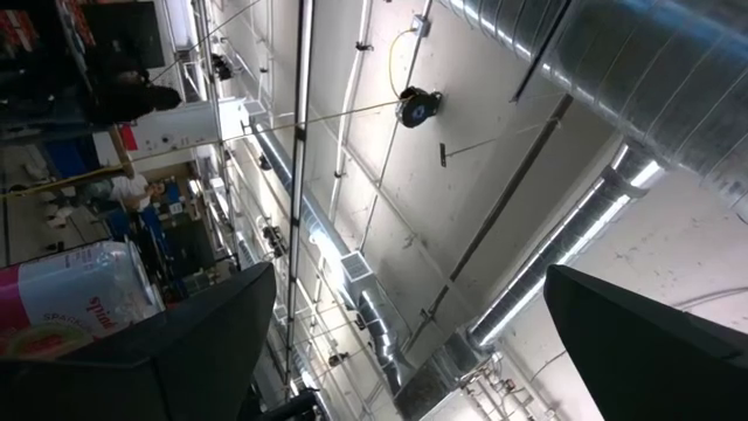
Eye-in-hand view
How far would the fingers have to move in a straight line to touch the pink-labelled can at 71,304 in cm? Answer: approximately 21.1 cm
